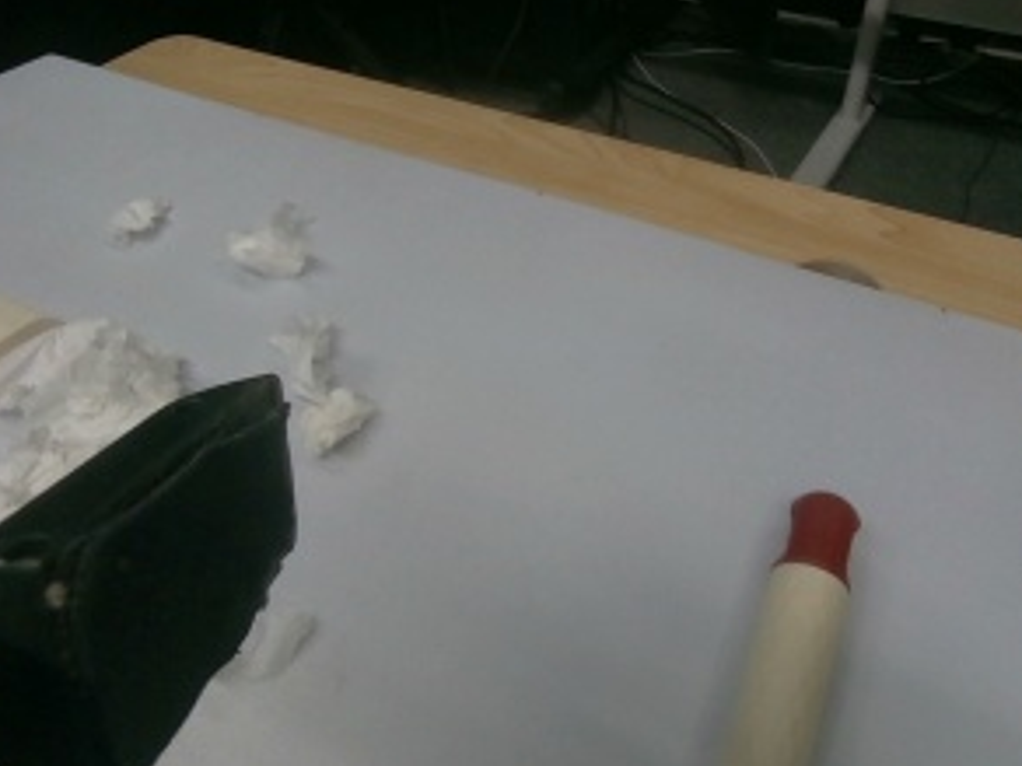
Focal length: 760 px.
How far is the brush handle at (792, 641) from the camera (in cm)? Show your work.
Physical size ~ 2.3 cm
Opposite edges: (754, 632), (839, 653)
Apparent size = sqrt((839 - 754)**2 + (653 - 632)**2) = 88 px
Depth = focal length * physical size / apparent size = 760 * 2.3 / 88 = 19.9 cm
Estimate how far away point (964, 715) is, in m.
0.213
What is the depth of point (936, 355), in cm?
30.9
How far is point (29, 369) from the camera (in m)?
0.293
